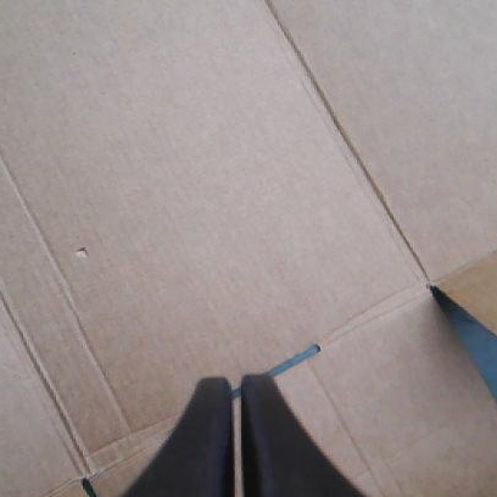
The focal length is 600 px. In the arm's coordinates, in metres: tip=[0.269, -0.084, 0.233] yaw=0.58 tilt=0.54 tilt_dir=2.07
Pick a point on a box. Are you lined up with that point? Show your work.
Box: pixel (211, 183)
Going straight down, the gripper lands at: (219, 390)
Offset right in the image ≈ -0.001 m
Offset up in the image ≈ 0.097 m
Image right, in the arm's axes = (cos(yaw), sin(yaw)) = (cos(0.58), sin(0.58)) = (0.836, 0.548)
Image up, in the arm's axes = (-sin(yaw), cos(yaw)) = (-0.548, 0.836)
Move = offset right · image right + offset up · image up = -0.001 · (0.836, 0.548) + 0.097 · (-0.548, 0.836) = (-0.054, 0.081) m
Goal = tip + move = (0.269, -0.084) + (-0.054, 0.081) = (0.215, -0.003) m
Distance to move = √((-0.054)² + 0.081²) = 0.097 m
Lined up (within 0.02 m)? 0.097 ≥ 0.02, so no
